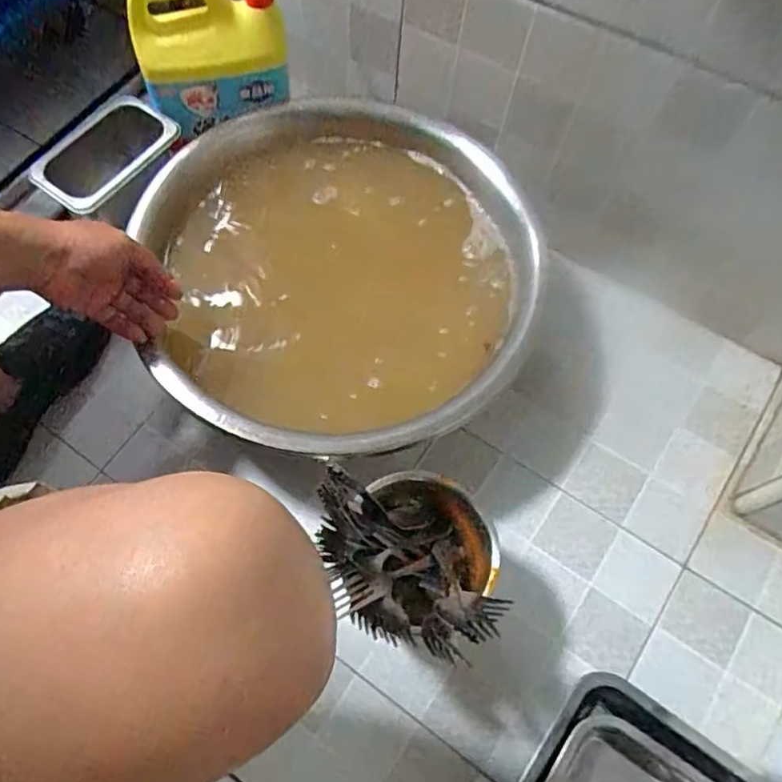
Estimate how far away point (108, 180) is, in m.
0.73
